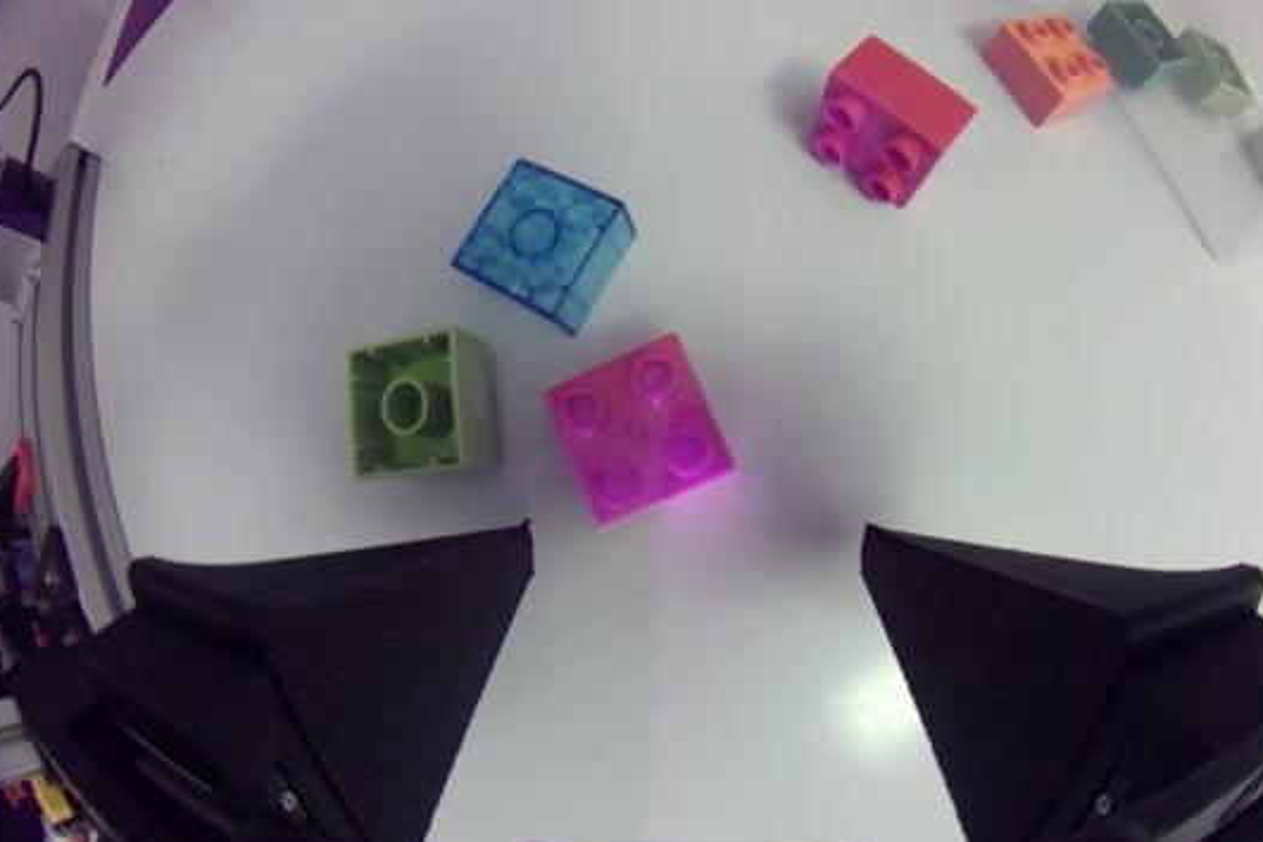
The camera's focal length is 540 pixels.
If this image were shown on a transparent display and viewed from its back, is the magenta brick near column 638, row 431 to the left or right of the small green brick near column 422, row 376?
Options: left | right
Answer:
left
If a tape measure were stretched from the small green brick near column 422, row 376 to the magenta brick near column 638, row 431, which way would it unroll in the image, right or left?
Options: right | left
Answer:
right
